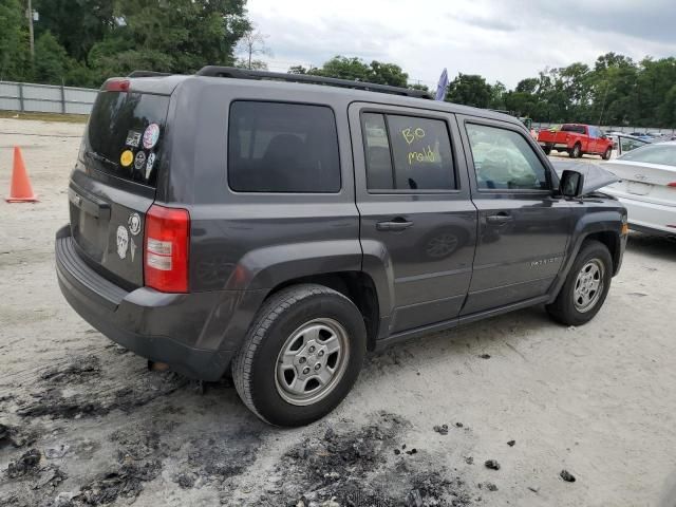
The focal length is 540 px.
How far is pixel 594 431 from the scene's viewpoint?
3.29 metres

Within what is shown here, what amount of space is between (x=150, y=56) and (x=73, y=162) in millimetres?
31504

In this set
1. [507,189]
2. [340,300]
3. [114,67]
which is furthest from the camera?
[114,67]

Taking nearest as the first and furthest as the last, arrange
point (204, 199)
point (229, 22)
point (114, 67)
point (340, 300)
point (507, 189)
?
point (204, 199) → point (340, 300) → point (507, 189) → point (114, 67) → point (229, 22)

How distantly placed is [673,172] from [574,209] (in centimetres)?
404

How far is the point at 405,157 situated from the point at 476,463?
180 centimetres

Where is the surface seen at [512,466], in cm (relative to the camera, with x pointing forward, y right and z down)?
(289, 93, 113)

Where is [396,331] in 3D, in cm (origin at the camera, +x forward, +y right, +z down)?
(350, 38, 50)

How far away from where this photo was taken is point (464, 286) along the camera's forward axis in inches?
148

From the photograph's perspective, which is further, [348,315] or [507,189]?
[507,189]

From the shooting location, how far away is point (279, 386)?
9.60ft

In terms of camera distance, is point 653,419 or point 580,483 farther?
point 653,419

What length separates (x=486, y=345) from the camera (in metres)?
4.43

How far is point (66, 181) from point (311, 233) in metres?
8.96

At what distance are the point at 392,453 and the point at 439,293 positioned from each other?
3.75ft

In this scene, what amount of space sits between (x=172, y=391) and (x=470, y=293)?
82.5 inches

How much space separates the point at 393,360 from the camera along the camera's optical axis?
4.01m

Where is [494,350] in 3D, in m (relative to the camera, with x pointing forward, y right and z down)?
(4.36, 1.26, 0.78)

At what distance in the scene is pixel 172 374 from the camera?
353cm

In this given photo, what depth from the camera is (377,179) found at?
10.5 ft

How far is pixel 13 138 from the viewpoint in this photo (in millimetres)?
17609

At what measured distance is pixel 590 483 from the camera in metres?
2.81
